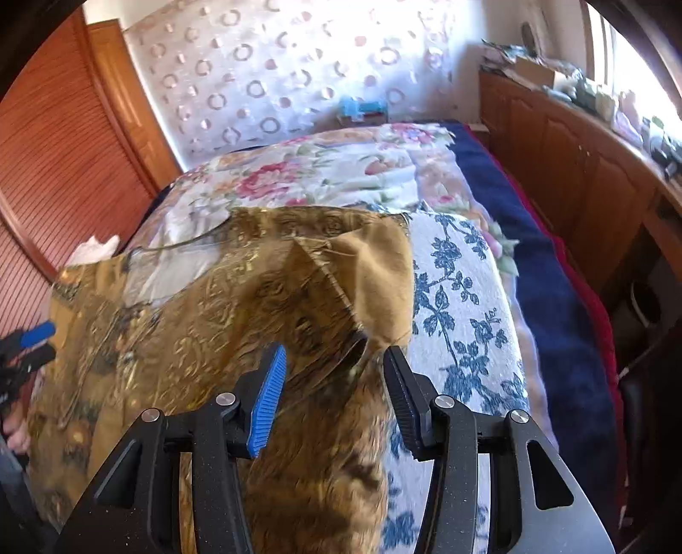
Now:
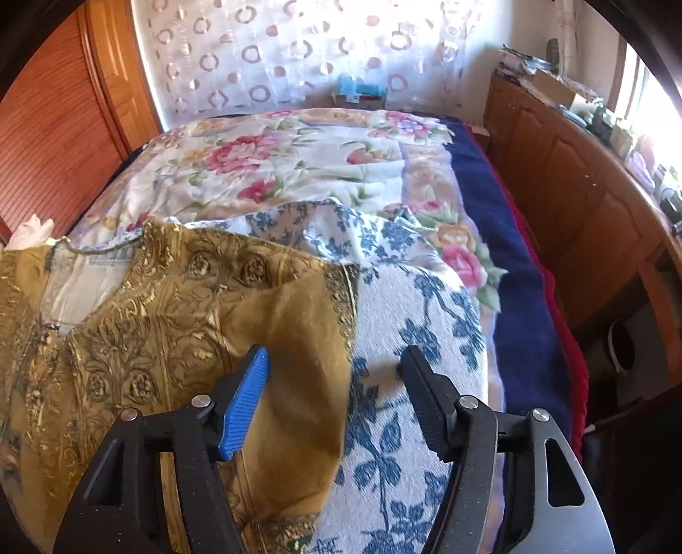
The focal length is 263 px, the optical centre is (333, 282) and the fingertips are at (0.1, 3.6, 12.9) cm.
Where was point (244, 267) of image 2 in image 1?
[325, 226]
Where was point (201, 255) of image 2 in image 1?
[289, 225]
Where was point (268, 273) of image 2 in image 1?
[343, 227]
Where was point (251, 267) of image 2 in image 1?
[330, 225]
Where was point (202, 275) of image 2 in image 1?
[292, 238]
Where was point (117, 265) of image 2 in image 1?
[209, 248]
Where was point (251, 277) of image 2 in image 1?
[332, 231]
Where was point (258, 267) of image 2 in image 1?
[335, 224]
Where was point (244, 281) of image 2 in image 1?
[327, 234]
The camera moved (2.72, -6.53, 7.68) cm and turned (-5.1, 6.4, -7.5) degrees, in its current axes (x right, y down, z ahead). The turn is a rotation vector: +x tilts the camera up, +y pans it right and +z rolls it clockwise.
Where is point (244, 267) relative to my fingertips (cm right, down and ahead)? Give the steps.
Same point in image 1: (325, 226)
Lens distortion: small
Without the rotation = (325, 226) rotated by (5.1, -6.4, 7.5) degrees = (304, 198)
Parallax in y = 198 - 267 = -69 px
Pixels from centre = 198 - 282 = -84 px
Depth = (focal length × move down - pixels from centre × move ahead) / parallax = (263 × (-6.53) - (-84) × 7.68) / (-69) = (-1717.39 - (-645.12)) / (-69) = -1072.27 / (-69) = 15.5 cm
Right of the camera ≈ -5.4 cm
Down from the camera ≈ -0.9 cm
Offset = (right, down, depth) - fingertips = (-5.4, -0.9, 15.5) - (0.1, 3.6, 12.9) = (-5.5, -4.5, 2.6) cm
If I closed now, would that point be between the fingertips? no
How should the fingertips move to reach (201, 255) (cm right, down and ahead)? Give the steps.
Same point in image 1: (289, 225)
Lens distortion: too large to triangulate
Depth by eye ≈ 15.9 cm
Right of the camera ≈ -8.8 cm
Down from the camera ≈ -1.8 cm
Offset = (right, down, depth) - fingertips = (-8.8, -1.8, 15.9) - (0.1, 3.6, 12.9) = (-8.9, -5.4, 3.0) cm
If I closed now, would that point be between the fingertips? no
